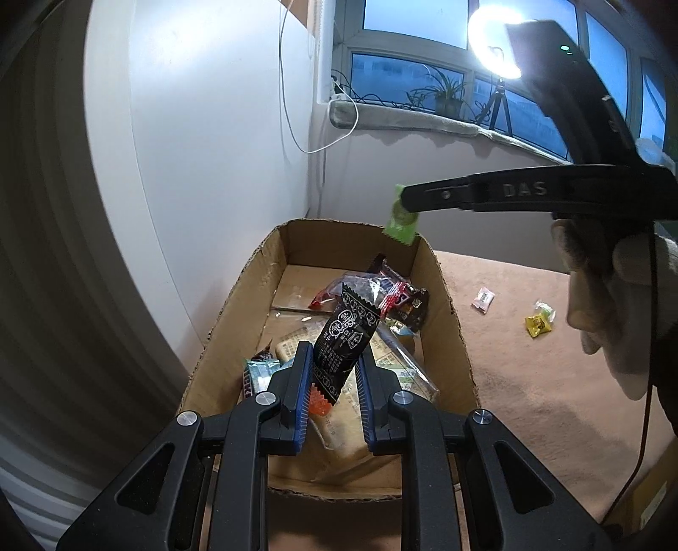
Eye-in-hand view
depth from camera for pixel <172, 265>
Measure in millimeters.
Around 177 mm

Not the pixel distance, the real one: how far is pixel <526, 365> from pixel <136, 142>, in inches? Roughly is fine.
Around 15 in

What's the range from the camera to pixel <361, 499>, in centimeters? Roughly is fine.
Around 9 cm

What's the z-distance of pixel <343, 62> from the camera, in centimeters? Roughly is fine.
Around 100 cm

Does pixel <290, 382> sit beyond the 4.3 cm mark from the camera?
Yep

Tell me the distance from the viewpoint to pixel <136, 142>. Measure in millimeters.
Around 109 mm

